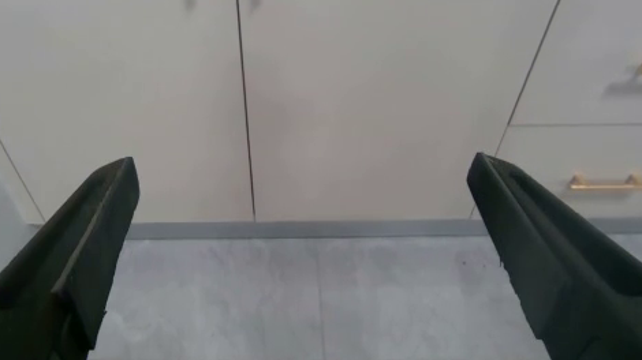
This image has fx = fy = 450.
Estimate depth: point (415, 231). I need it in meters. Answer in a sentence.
In camera coordinates, point (415, 231) has a depth of 0.99 metres.
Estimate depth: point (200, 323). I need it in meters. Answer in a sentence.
In camera coordinates, point (200, 323) has a depth of 0.82 metres.
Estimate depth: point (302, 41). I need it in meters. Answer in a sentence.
In camera coordinates, point (302, 41) has a depth of 0.61 metres.
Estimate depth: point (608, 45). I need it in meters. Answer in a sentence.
In camera coordinates, point (608, 45) has a depth of 0.67 metres.
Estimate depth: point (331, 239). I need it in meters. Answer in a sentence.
In camera coordinates, point (331, 239) has a depth of 0.98 metres.
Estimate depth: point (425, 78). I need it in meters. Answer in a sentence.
In camera coordinates, point (425, 78) has a depth of 0.67 metres.
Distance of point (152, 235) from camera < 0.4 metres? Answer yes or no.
no
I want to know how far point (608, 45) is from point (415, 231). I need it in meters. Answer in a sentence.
The distance separating point (608, 45) and point (415, 231) is roughly 0.49 metres.
